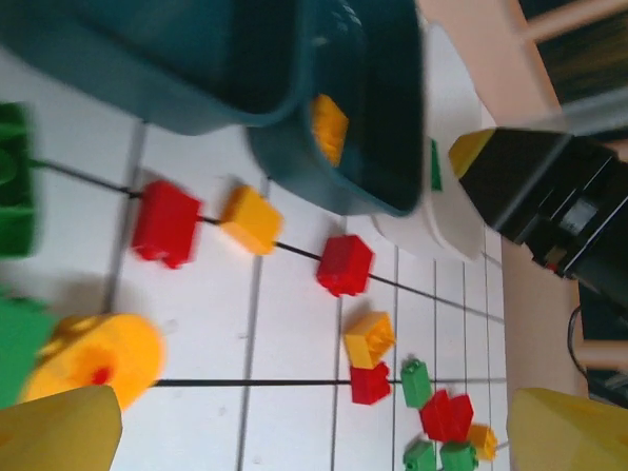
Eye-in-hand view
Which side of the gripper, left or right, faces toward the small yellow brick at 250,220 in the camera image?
left
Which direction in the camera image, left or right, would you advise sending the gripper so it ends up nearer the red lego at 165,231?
left
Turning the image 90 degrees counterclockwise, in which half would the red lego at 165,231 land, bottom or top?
bottom
